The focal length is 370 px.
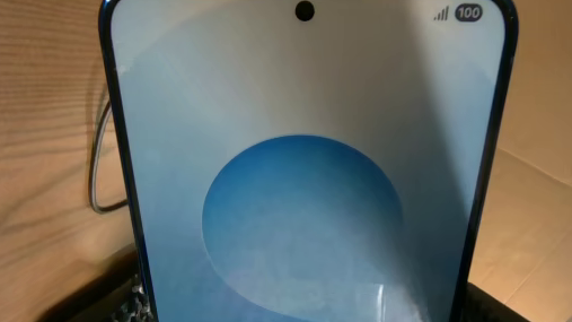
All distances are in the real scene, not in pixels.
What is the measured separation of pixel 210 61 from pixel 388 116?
36 mm

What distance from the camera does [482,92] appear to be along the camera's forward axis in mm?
68

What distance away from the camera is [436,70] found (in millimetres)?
68

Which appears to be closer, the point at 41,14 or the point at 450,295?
the point at 450,295

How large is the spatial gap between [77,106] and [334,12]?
0.254 m

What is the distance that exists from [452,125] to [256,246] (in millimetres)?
49

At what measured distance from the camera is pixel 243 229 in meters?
0.082

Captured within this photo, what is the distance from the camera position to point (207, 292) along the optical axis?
0.287ft

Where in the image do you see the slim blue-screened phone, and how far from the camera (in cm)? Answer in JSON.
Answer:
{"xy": [307, 193], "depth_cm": 7.8}

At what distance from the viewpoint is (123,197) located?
1.279 ft

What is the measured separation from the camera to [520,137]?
2.394ft

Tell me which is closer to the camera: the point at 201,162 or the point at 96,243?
the point at 201,162

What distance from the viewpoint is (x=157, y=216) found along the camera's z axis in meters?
0.082

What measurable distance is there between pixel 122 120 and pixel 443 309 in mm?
83

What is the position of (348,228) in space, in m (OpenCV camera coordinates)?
(0.014, 0.015, 0.080)

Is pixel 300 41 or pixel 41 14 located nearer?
pixel 300 41

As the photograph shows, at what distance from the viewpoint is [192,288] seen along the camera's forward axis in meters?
0.087

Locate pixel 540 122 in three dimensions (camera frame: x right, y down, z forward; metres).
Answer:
(0.513, -0.077, 0.710)
